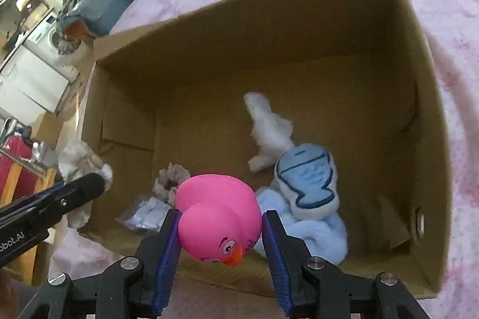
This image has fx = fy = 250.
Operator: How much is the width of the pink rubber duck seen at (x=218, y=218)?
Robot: about 0.038 m
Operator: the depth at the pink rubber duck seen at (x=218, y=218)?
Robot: about 0.098 m
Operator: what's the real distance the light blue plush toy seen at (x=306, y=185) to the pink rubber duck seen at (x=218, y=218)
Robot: about 0.075 m
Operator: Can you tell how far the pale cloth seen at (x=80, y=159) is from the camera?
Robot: about 0.162 m
